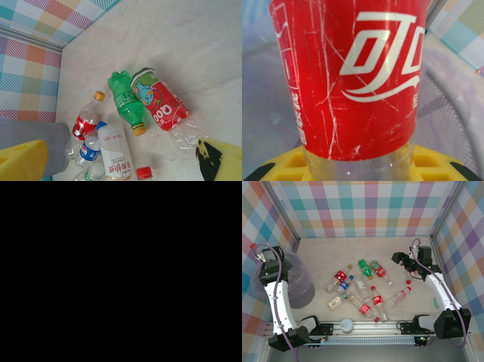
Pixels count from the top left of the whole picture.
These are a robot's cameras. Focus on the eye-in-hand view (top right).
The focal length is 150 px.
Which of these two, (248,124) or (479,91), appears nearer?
(248,124)

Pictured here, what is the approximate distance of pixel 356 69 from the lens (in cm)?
4.7

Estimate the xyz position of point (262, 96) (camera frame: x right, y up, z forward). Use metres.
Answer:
(-0.171, -0.009, 0.256)

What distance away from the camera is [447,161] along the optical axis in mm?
62

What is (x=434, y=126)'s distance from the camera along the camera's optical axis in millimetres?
420

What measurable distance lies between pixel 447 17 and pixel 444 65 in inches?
6.59

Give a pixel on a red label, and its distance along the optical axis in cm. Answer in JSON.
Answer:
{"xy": [355, 82], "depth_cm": 4.8}

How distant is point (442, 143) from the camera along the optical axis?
0.403 metres

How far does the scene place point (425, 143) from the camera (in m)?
0.396

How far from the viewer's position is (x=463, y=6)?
45.6 cm

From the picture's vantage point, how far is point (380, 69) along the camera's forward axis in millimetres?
49

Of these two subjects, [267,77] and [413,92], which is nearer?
[413,92]

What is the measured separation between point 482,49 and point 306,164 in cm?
62.1

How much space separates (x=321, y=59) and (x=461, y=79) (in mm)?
569

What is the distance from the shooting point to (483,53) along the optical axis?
49.0 cm

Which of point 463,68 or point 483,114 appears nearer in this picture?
point 483,114

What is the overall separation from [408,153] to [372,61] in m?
0.042

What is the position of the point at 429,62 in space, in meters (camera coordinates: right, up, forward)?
(0.233, 0.098, 0.506)
